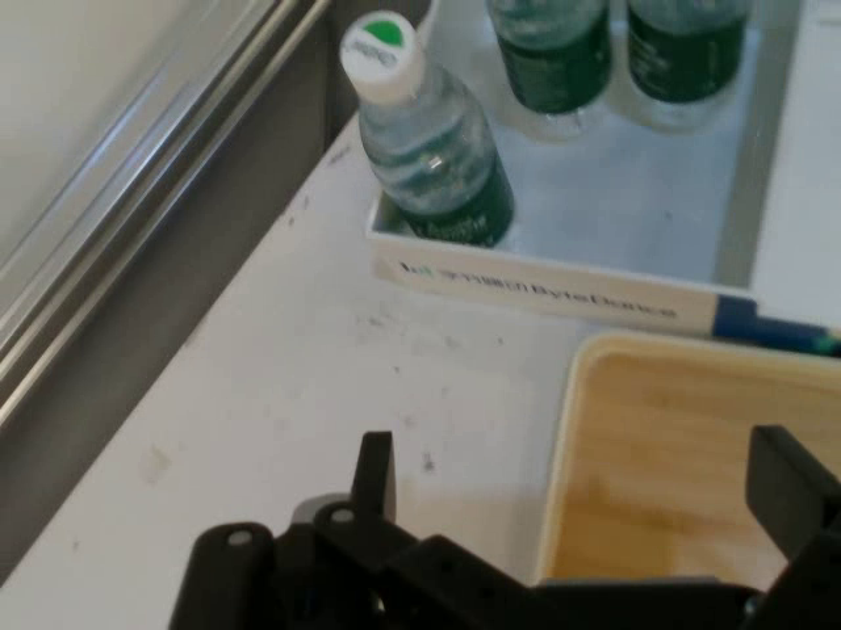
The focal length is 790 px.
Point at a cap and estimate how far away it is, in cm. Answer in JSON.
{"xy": [384, 59], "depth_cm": 31.3}
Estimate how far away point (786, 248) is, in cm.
35.6
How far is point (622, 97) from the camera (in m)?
0.482
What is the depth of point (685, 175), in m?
0.462
